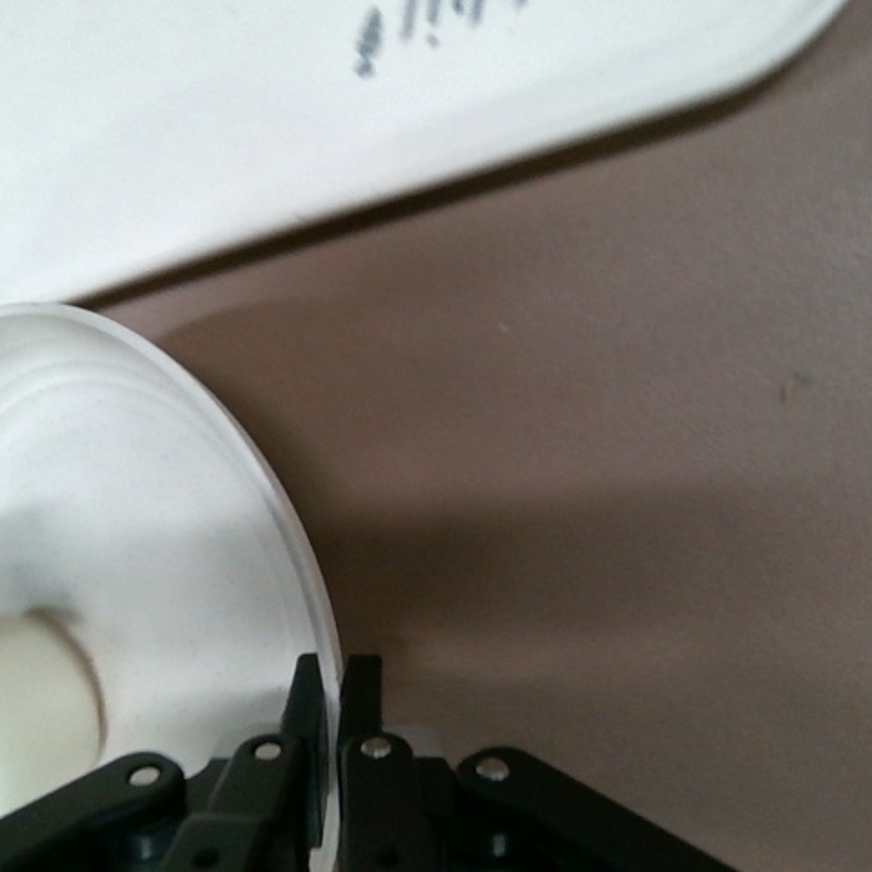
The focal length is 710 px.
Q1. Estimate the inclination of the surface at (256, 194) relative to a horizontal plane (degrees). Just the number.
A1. 2

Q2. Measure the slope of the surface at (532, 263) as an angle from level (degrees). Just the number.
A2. 0

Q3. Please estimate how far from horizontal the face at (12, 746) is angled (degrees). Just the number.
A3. 74

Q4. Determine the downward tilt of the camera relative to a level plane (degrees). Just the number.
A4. 67

